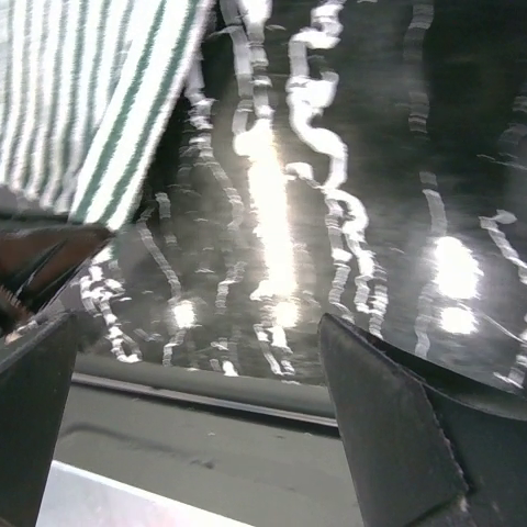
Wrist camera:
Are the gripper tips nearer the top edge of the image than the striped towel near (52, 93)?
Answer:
no
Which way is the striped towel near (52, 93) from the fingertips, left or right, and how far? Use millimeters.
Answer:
left by 108
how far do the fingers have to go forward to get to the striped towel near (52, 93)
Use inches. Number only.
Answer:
9
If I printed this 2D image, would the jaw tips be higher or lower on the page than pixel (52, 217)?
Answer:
lower
